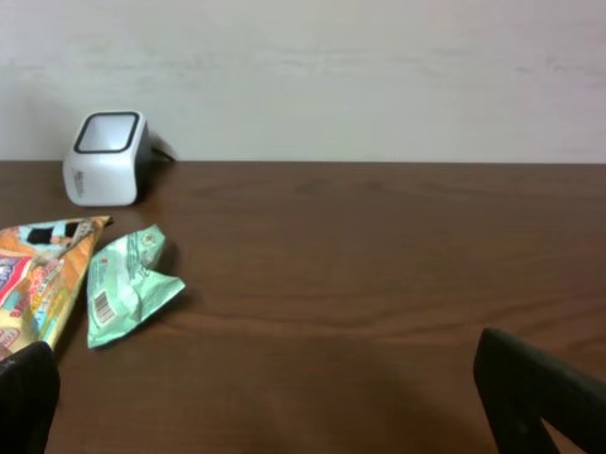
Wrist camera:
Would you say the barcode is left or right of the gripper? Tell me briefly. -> My answer: left.
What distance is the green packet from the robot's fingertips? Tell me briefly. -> 238 millimeters from the fingertips.
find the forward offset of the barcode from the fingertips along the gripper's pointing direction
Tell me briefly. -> Close to 184 millimeters.
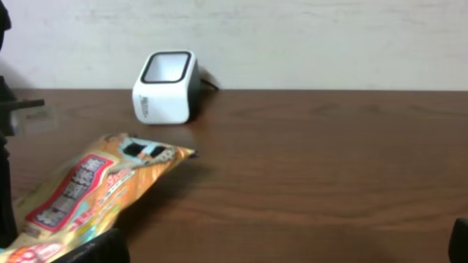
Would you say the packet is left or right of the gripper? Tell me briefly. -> My answer: left.
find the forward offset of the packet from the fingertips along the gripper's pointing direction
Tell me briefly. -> Close to 165 millimeters.
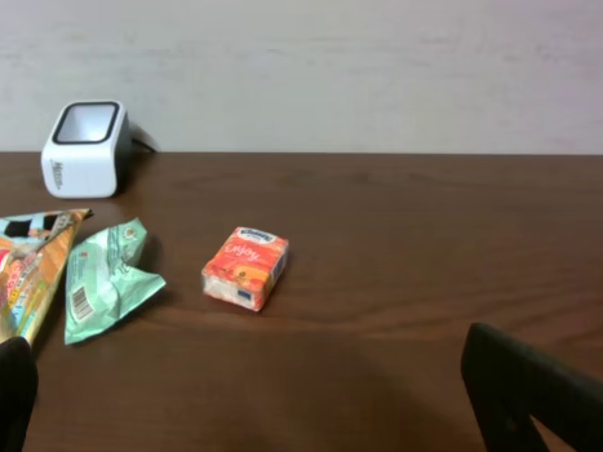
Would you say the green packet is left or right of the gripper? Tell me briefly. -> My answer: left.
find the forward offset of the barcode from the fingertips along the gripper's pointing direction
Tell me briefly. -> Close to 181 millimeters.
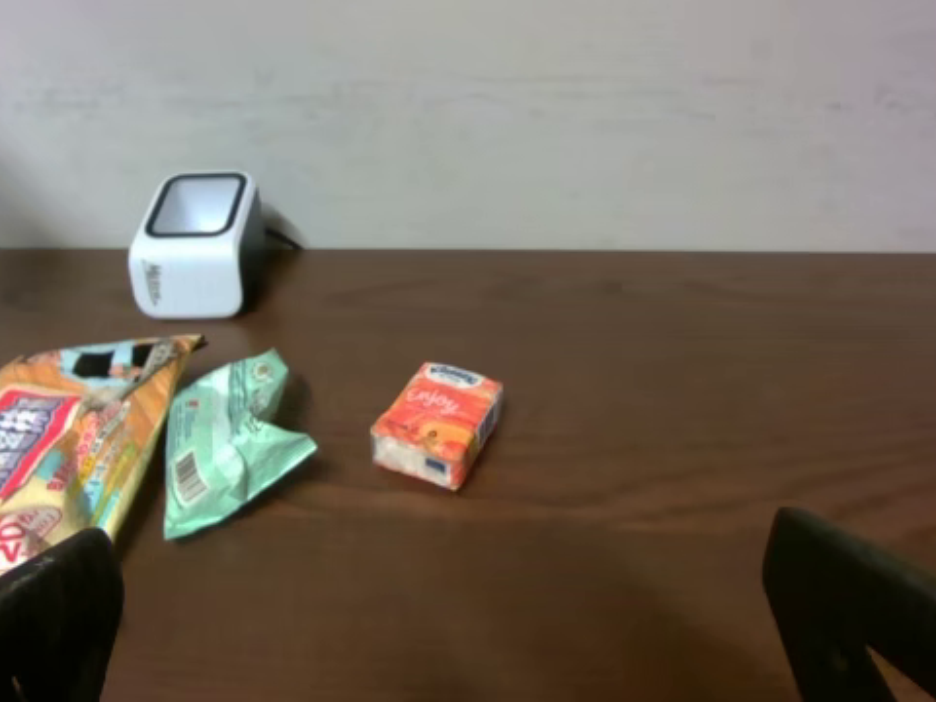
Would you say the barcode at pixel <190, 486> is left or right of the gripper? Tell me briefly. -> My answer: left.
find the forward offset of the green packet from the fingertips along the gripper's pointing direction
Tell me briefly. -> Close to 189 millimeters.
